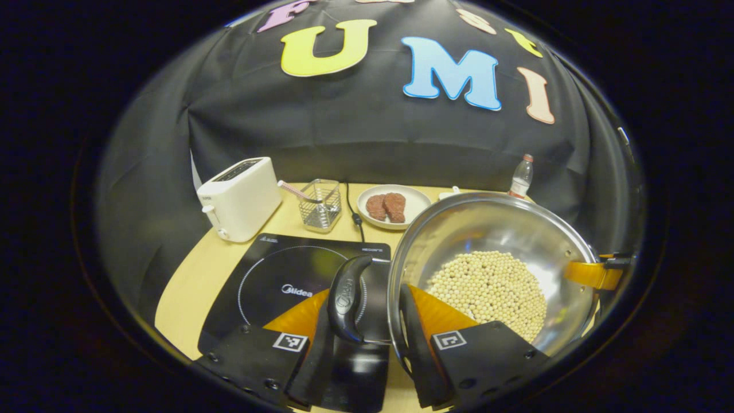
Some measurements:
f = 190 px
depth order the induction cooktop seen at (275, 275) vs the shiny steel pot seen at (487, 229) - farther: the induction cooktop
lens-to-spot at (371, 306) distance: 22 cm
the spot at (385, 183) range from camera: 67 cm
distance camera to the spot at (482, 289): 19 cm
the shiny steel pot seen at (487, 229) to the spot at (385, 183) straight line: 47 cm
